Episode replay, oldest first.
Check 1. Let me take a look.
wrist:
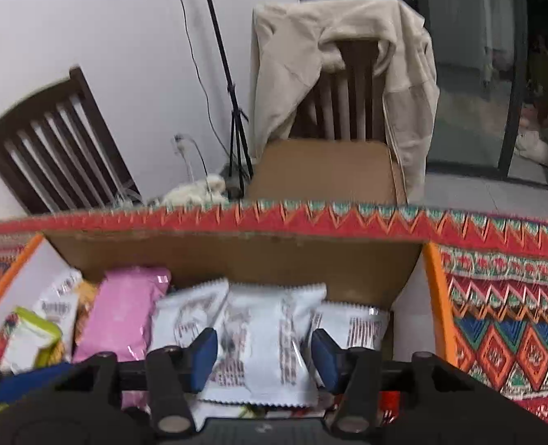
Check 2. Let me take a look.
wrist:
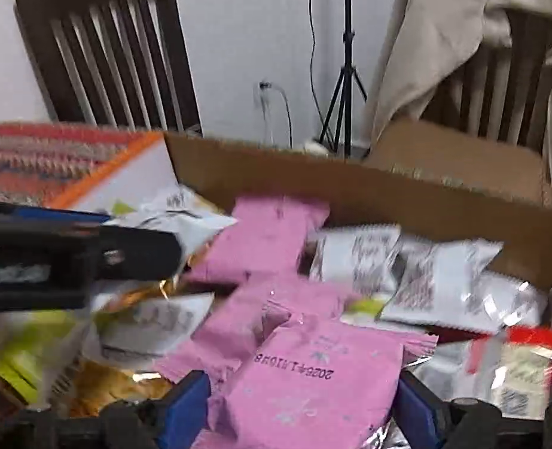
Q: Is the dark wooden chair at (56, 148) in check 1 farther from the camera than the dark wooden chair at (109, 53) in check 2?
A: no
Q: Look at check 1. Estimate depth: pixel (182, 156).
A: 1.346 m
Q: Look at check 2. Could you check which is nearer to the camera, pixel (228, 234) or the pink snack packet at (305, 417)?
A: the pink snack packet at (305, 417)
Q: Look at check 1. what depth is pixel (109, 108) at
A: 0.896 m
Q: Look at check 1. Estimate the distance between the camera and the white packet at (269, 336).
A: 0.146 m
